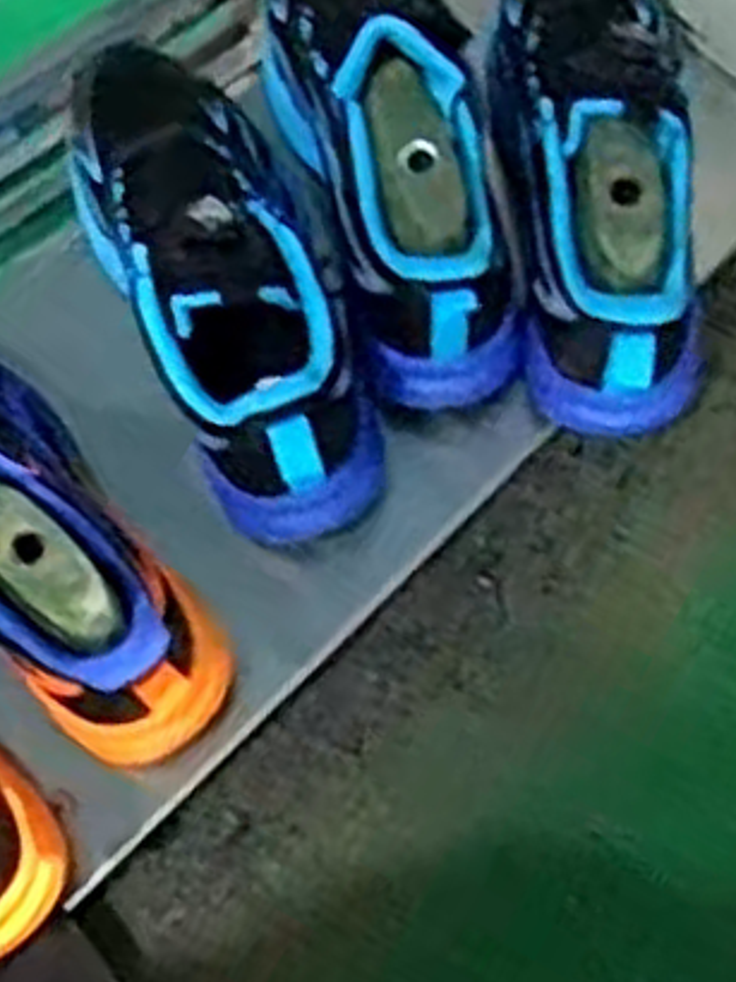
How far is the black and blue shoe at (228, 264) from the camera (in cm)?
66.2
